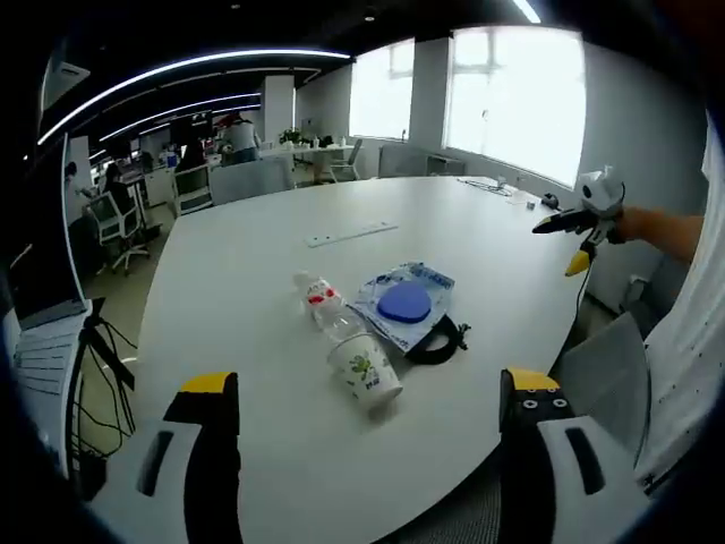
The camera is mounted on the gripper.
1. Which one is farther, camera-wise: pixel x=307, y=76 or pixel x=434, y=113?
Pixel x=307, y=76.
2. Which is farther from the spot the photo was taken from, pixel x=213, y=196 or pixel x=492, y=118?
Pixel x=492, y=118.
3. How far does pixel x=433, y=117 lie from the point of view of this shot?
Around 8.6 feet.
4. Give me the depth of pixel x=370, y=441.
Around 0.7 feet.
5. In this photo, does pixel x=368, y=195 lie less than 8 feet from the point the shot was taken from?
Yes.
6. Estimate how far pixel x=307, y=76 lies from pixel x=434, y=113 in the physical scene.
Around 14.6 feet.
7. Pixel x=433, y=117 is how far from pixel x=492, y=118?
Around 2.8 feet.
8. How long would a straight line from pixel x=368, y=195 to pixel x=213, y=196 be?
Around 2.5 feet.
